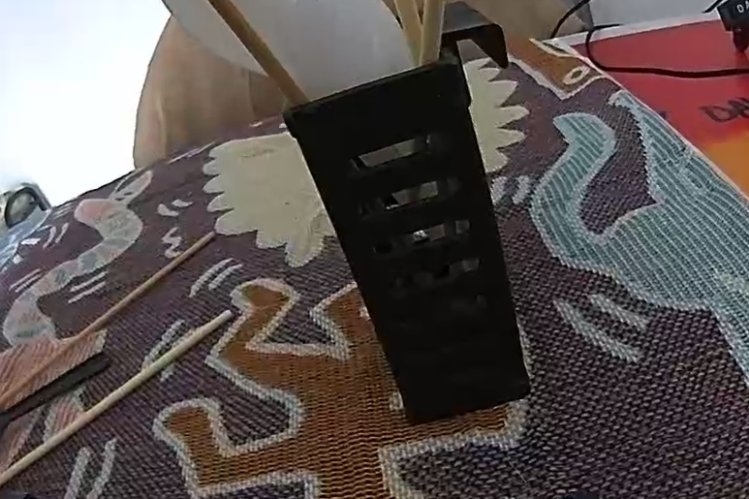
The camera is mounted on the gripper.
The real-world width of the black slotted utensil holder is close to 4.4 cm.
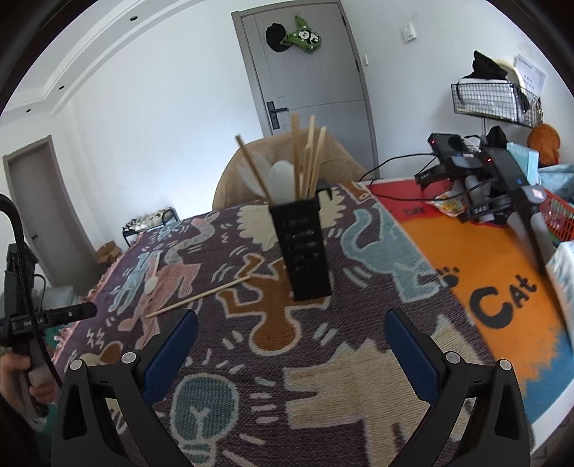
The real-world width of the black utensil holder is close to 4.3 cm.
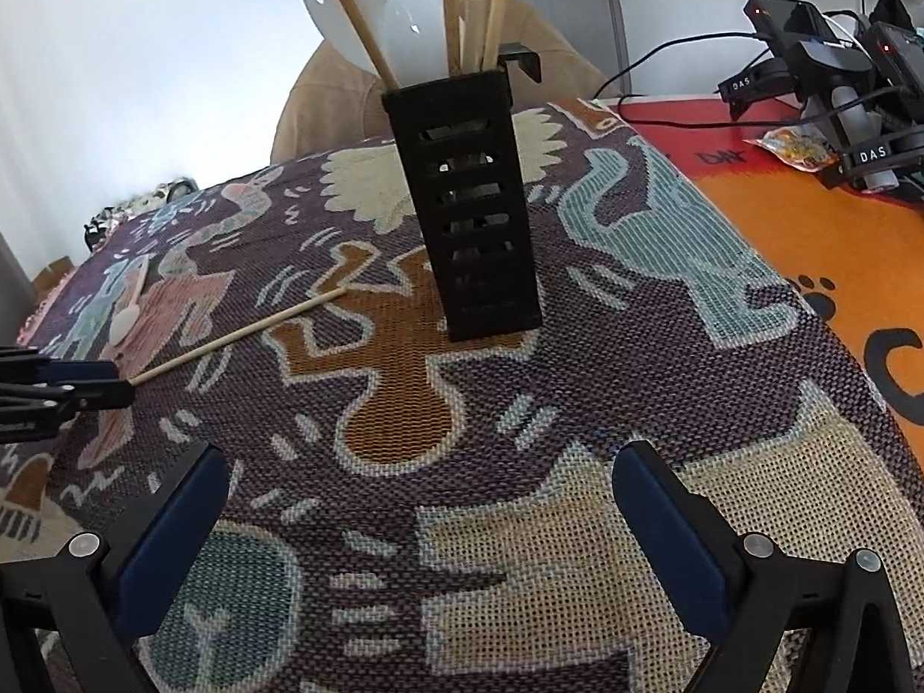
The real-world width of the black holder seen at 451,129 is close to 4.4 cm.
